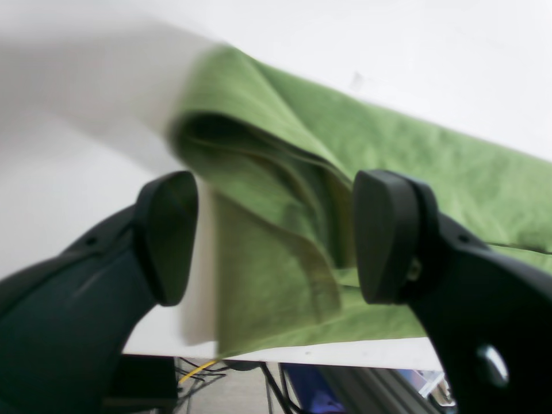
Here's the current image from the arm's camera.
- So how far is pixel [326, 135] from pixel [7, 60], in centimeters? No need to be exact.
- about 16 centimeters
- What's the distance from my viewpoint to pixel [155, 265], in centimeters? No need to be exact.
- about 9 centimeters
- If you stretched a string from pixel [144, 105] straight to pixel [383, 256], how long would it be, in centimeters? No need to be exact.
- about 15 centimeters
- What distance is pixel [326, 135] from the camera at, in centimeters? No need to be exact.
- about 19 centimeters
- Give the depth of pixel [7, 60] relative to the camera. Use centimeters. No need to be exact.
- about 15 centimeters
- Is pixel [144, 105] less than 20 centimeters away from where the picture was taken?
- yes
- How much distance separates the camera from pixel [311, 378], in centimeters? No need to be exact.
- about 42 centimeters
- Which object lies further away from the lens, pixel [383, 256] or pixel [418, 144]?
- pixel [418, 144]
